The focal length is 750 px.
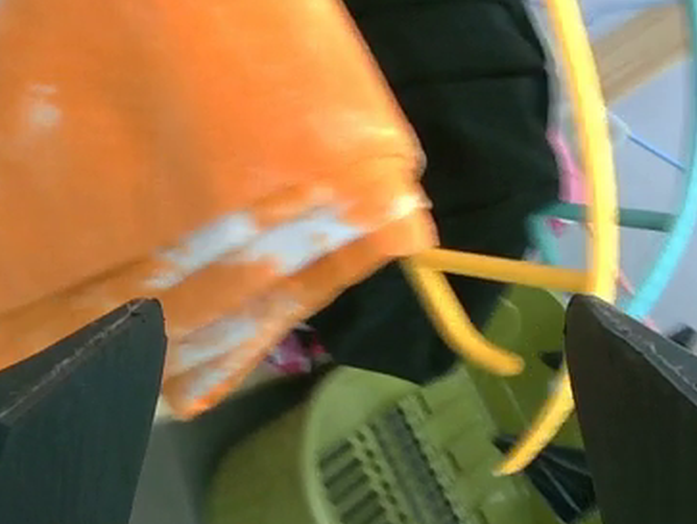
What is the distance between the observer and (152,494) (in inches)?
22.41

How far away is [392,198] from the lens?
236 millimetres

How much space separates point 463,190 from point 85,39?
0.154 meters

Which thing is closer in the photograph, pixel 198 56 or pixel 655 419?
pixel 655 419

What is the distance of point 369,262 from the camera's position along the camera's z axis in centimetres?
24.2

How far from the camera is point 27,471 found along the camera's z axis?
9.2 cm

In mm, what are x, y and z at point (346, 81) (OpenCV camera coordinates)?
(-1, -58, 239)

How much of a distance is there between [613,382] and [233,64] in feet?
0.554

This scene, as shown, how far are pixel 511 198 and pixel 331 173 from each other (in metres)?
0.093

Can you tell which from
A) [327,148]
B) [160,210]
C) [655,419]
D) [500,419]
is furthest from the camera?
[500,419]

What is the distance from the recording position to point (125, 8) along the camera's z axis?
10.03 inches

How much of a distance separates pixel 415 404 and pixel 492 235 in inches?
19.03

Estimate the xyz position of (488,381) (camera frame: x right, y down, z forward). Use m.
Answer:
(0.151, 0.127, 0.814)

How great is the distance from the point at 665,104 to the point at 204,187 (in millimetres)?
711

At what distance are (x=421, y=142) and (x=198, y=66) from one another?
0.327ft

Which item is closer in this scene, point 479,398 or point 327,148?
point 327,148

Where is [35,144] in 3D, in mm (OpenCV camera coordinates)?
(-122, -46, 289)

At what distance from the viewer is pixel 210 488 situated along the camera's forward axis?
0.602 metres

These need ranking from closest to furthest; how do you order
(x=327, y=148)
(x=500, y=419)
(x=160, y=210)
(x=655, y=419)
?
(x=655, y=419) < (x=327, y=148) < (x=160, y=210) < (x=500, y=419)

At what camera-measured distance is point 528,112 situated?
0.297 metres

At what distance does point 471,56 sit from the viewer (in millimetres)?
305

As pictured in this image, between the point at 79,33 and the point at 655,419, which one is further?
the point at 79,33

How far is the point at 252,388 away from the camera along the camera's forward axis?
0.663m
